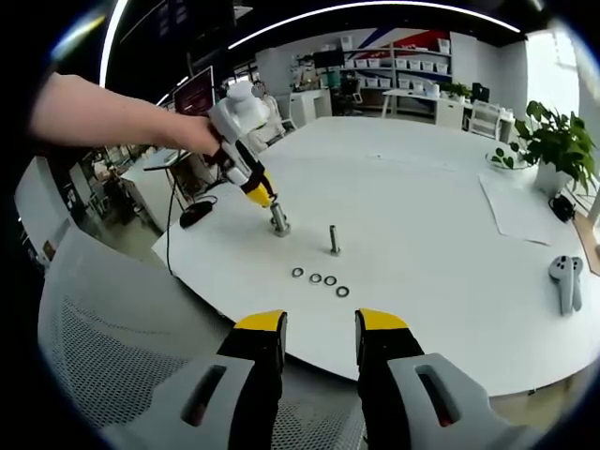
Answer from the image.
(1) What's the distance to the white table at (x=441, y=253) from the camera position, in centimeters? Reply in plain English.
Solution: The white table at (x=441, y=253) lies at roughly 28.7 cm from the camera.
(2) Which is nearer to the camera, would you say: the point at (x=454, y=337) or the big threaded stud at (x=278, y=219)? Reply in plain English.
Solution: Of the big threaded stud at (x=278, y=219) and the point at (x=454, y=337), the one nearer the lens is the point at (x=454, y=337).
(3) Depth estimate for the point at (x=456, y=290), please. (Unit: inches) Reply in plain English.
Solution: The estimated depth of the point at (x=456, y=290) from the camera is 9.1 in.
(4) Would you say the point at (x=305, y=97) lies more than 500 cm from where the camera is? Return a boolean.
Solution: False
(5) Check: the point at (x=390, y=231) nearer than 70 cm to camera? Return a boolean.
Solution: True
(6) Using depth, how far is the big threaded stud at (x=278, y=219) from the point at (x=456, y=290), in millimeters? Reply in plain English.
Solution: Going straight from the big threaded stud at (x=278, y=219) to the point at (x=456, y=290) covers 335 mm.
